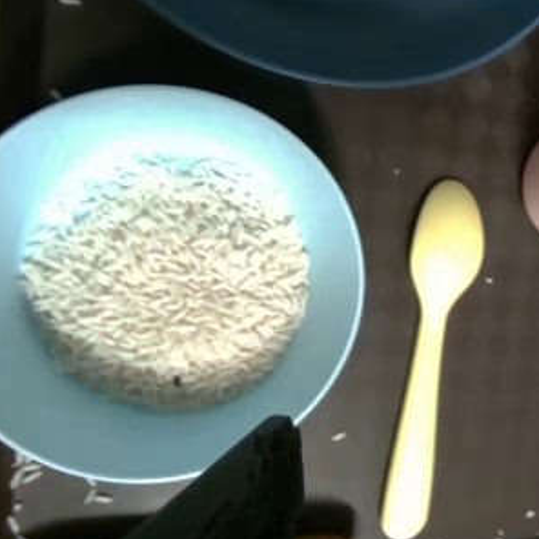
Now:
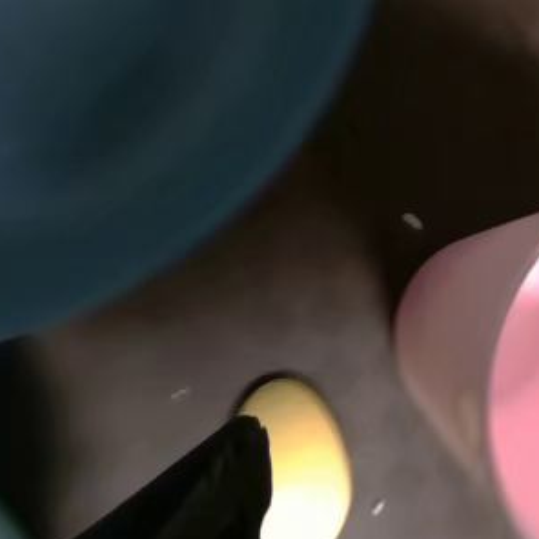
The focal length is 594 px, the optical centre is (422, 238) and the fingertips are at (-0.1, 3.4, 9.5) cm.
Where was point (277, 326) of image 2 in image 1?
[457, 148]
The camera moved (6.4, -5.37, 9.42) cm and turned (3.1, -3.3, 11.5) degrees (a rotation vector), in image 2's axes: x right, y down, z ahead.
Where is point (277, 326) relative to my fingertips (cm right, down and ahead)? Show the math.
In image 1: (457, 148)
Lens distortion: small
Without the rotation = (457, 148) rotated by (-3.1, 3.3, -11.5) degrees = (475, 172)
Shift in x = 475 - 277 = 198 px
Pixels from centre = 475 - 422 = 53 px
Depth = (focal length * move right - pixels from centre * move ahead) / shift = (594 * 6.4 - 53 * 9.42) / 198 = (3801.6 - 499.26) / 198 = 3302.34 / 198 = 16.7 cm
Right of the camera = (x - centre x) * depth / focal length = (277 - 422) * 16.7 / 594 = -4.1 cm
Down from the camera = (y - centre y) * depth / focal length = (326 - 238) * 16.7 / 594 = 2.5 cm
From the fingertips = (right, down, depth) - fingertips = (-4.1, 2.5, 16.7) - (-0.1, 3.4, 9.5) = (-4.0, -0.9, 7.2) cm
Between the fingers? no
